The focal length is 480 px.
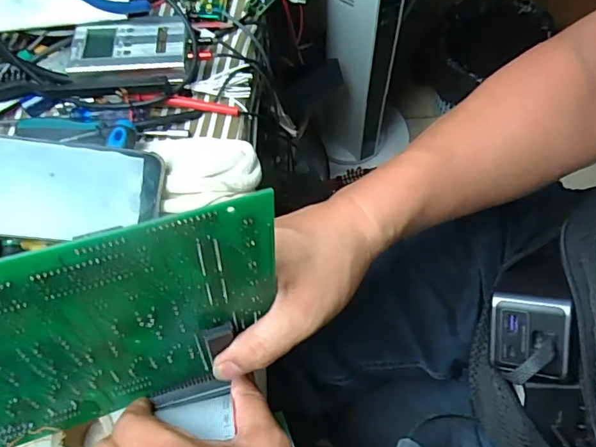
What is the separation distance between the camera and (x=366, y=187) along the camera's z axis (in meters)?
0.30

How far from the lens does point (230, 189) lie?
15.14 inches

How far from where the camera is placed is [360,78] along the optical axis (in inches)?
34.22

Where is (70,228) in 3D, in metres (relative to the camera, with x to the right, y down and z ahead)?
(-0.167, 0.004, 0.348)

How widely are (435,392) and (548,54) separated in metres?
0.29

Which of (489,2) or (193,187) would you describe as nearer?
(193,187)

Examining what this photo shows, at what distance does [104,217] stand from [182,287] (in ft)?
0.52

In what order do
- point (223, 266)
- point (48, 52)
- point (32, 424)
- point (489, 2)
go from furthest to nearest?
point (489, 2) → point (48, 52) → point (32, 424) → point (223, 266)

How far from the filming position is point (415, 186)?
294mm

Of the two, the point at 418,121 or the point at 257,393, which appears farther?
the point at 418,121

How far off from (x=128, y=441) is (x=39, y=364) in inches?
2.34

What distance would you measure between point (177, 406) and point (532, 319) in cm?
22.5

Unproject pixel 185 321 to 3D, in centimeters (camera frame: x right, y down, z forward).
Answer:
(-6.0, 5.2, 25.3)

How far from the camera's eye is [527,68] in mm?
330

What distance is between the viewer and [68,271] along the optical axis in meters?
0.19

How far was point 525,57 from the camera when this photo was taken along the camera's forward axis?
13.34 inches

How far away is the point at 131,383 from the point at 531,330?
9.70 inches

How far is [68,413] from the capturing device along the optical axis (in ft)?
0.90

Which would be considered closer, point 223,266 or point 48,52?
point 223,266

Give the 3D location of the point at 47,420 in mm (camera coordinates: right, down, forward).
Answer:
(-143, 112, 270)

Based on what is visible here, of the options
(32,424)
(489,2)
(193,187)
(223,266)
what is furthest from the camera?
(489,2)

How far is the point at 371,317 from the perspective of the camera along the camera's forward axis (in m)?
0.41

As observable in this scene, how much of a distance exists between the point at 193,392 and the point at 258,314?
2.82 inches
